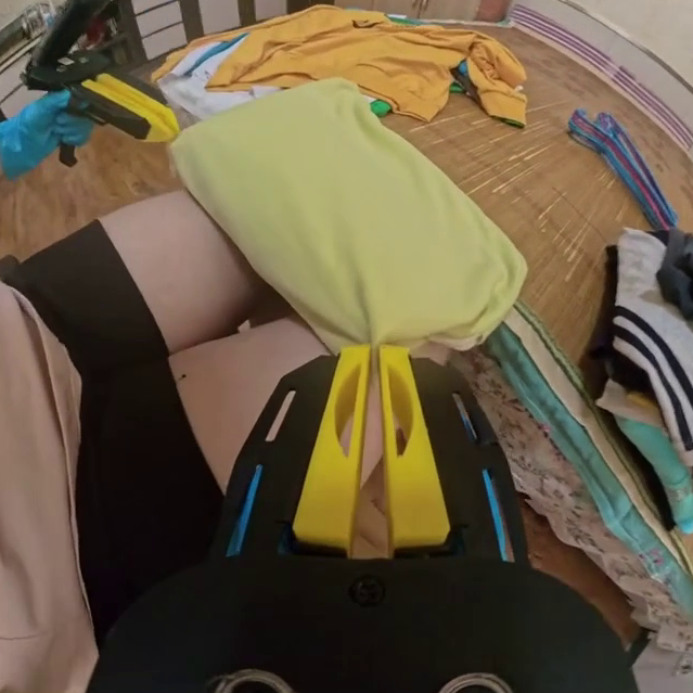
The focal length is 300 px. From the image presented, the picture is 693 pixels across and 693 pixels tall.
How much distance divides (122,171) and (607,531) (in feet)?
6.708

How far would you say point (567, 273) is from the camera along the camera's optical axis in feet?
1.089

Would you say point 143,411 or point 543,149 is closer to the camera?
point 143,411

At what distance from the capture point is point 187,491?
157 mm

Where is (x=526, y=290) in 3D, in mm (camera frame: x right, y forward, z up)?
(209, 313, 67)

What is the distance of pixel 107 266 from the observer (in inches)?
8.66

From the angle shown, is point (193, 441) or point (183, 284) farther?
point (183, 284)

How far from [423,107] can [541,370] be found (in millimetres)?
470

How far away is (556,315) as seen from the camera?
308mm

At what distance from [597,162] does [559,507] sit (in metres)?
0.735

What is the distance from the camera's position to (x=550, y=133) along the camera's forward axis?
1.568ft

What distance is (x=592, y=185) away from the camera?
0.428m

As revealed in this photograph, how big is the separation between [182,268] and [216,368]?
110mm

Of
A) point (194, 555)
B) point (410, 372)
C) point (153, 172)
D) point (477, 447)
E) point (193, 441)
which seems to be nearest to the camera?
point (477, 447)

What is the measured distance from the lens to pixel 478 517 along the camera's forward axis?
2.30 inches

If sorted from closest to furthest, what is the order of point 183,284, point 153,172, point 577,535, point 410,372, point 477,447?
point 477,447 → point 410,372 → point 183,284 → point 577,535 → point 153,172

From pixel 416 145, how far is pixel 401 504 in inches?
18.80

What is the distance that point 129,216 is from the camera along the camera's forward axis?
24.4 centimetres

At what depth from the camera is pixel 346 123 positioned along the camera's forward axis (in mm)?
274

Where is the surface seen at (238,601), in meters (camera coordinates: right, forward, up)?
(-0.020, 0.041, -0.045)

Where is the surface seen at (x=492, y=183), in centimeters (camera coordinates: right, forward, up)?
(21.0, 37.5, 23.8)

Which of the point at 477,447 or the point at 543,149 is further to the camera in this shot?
the point at 543,149

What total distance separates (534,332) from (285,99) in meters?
0.377
